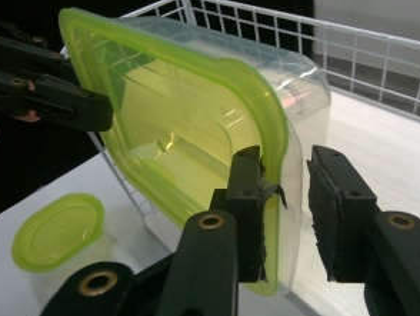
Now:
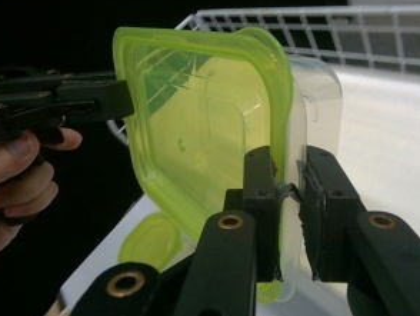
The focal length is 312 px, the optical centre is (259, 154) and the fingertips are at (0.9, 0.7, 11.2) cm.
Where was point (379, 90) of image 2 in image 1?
[355, 112]
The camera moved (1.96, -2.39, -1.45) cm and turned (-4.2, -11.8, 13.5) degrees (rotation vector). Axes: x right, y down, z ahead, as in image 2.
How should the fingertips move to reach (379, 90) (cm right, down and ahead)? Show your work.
Same point in image 1: (355, 112)
Lens distortion: small
With the camera's turn undone = (355, 112) rotated by (4.2, 11.8, -13.5) degrees = (416, 52)
Disparity in y = 52 − 90 = -38 px
Pixels from centre = 52 − 154 = -102 px
Depth = (focal length × move down − pixels from centre × move ahead) / disparity = (312 × (-2.39) − (-102) × (-1.45)) / (-38) = (-745.68 − 147.9) / (-38) = -893.58 / (-38) = 23.5 cm
Right of the camera = (x − centre x) × depth / focal length = (379 − 259) × 23.5 / 312 = 9.0 cm
Down from the camera = (y − centre y) × depth / focal length = (90 − 154) × 23.5 / 312 = -4.8 cm
From the fingertips = (right, down, depth) − fingertips = (9.0, -4.8, 23.5) − (0.9, 0.7, 11.2) = (8.1, -5.5, 12.3) cm
Is that point where the fingertips would close? no
